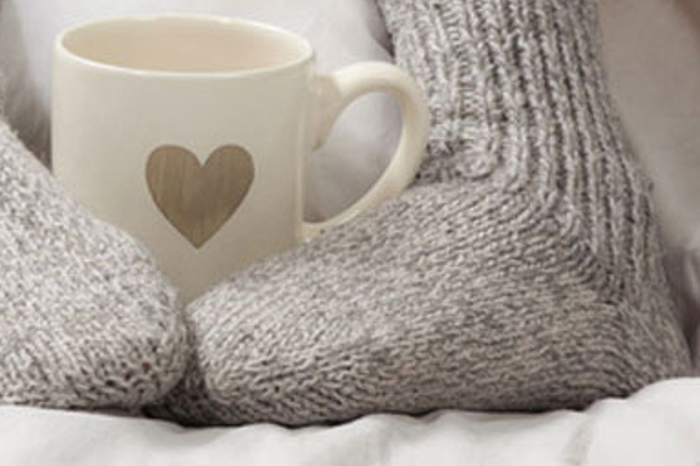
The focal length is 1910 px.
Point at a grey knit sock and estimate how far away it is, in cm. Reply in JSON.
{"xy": [483, 194], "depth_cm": 69.0}
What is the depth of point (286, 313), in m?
0.623
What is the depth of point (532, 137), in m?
0.719
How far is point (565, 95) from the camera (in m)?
0.736
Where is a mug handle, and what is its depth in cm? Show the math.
Position in the image: (410, 134)
Edges: (364, 211), (375, 61)
Size in pixels = √((375 - 364)² + (211 - 61)²) = 150 px
Actual size ≈ 5.4 cm
Distance = focal length · actual size / size in pixels = 1910 · 5.4 / 150 = 68.8 cm
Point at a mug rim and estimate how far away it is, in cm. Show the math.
Position in the image: (181, 74)
Edges: (55, 44), (313, 52)
Size in pixels = √((313 - 55)² + (52 - 44)²) = 258 px
Actual size ≈ 9.0 cm
Distance = focal length · actual size / size in pixels = 1910 · 9.0 / 258 = 66.6 cm
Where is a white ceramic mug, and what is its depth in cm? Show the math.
Position in the image: (209, 136)
Edges: (52, 117), (421, 154)
Size in pixels = √((421 - 52)² + (154 - 117)²) = 371 px
Actual size ≈ 12.8 cm
Distance = focal length · actual size / size in pixels = 1910 · 12.8 / 371 = 65.9 cm
